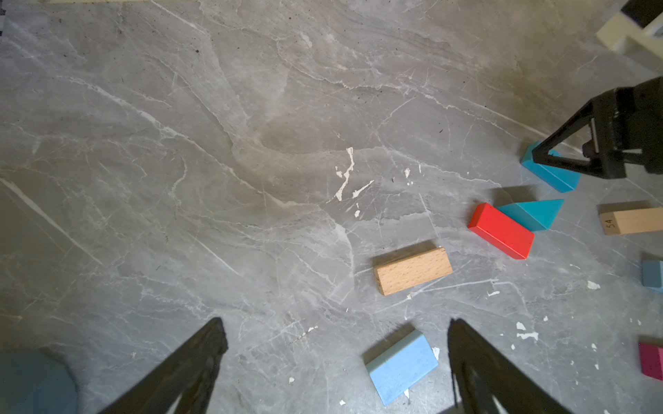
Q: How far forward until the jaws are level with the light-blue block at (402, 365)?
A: 2 inches
